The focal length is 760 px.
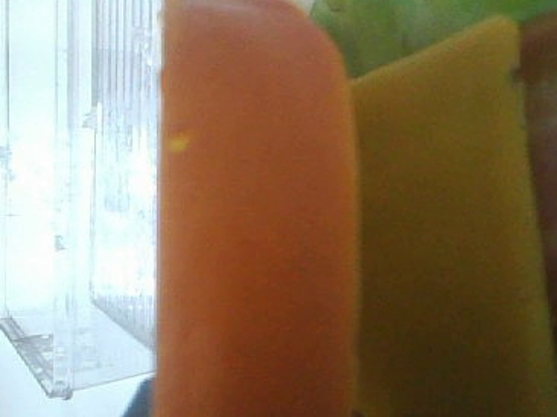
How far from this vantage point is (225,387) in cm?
6.8

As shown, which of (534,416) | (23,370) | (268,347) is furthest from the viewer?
(23,370)

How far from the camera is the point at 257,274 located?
0.222ft

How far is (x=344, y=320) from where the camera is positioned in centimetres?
7.1

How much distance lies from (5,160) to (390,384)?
0.30m

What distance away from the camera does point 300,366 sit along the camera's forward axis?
0.227ft

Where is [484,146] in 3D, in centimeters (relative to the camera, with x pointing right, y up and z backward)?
(3.1, 0.9, -11.8)

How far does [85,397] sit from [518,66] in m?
0.35

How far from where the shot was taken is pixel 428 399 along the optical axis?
0.13m

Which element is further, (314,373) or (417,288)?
(417,288)

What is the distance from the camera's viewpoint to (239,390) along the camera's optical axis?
68mm

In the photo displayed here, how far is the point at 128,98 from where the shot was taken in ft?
1.14

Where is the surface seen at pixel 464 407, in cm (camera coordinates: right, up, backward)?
(2.9, -3.1, -12.1)

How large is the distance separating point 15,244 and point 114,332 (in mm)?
82

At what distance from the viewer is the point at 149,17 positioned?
0.32 meters

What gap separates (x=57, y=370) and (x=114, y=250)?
3.21 inches

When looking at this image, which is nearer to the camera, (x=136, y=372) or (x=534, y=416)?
(x=534, y=416)

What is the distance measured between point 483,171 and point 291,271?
0.06 metres

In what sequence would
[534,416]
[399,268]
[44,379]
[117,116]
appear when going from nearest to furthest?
1. [534,416]
2. [399,268]
3. [44,379]
4. [117,116]

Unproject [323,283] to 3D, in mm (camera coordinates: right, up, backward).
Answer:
(4, -7, -70)

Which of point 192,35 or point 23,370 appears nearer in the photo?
point 192,35

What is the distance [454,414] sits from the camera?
0.12m
